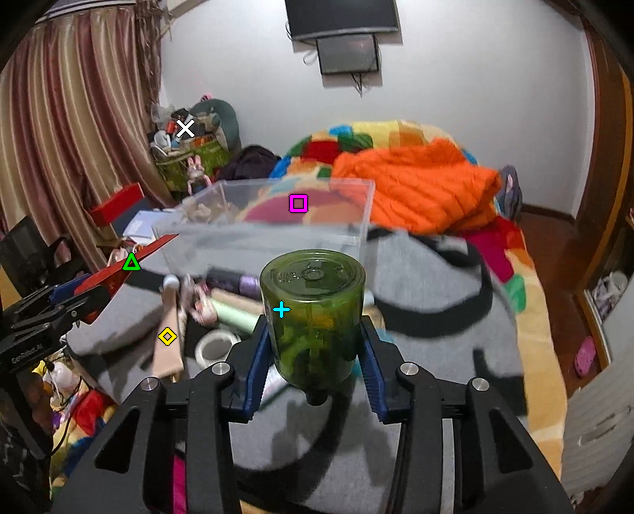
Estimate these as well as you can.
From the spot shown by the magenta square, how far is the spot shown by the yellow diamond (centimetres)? roughly 25.9 centimeters
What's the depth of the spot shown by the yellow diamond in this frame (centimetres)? roughly 18.4 centimeters
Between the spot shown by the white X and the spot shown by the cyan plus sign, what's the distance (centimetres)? roughly 208.0 centimeters
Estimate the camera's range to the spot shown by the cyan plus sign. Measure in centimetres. roughly 8.4 centimeters
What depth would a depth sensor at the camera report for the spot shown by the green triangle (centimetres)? roughly 17.4 centimeters
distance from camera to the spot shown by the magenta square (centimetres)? roughly 36.2 centimeters
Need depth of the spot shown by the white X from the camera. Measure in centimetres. roughly 155.7 centimeters
